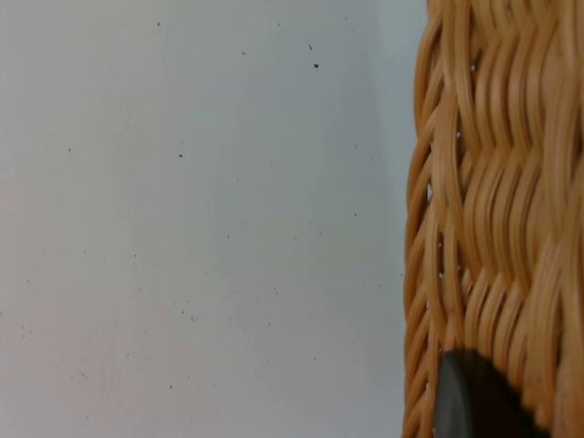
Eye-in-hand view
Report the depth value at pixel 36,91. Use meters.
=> 0.253 meters
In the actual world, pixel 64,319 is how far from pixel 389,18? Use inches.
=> 9.5 inches
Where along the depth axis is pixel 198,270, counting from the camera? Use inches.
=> 11.1 inches
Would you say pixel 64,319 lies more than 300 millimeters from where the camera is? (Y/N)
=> N
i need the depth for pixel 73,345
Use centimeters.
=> 25.7 centimeters
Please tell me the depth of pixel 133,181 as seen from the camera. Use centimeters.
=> 27.0 centimeters
